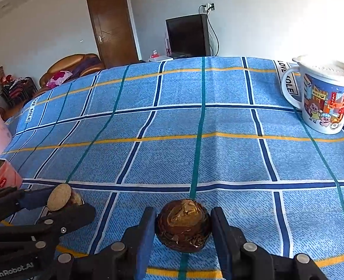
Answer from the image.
How far back from the lens is the cartoon-printed white mug near (323, 97)? Answer in centimetres.
Answer:
16.7
The spot at pixel (174, 50) vs the dark brown round fruit near (184, 225): how much deeper into the scene is the first? Answer in centimetres.
Answer:
179.1
Work out whether the spot at pixel (111, 257) or the spot at pixel (141, 186) is the more distant one.
Answer:
spot at pixel (141, 186)
Is it more than 10 cm from the camera to the spot at pixel (103, 144)?
Answer:
Yes.
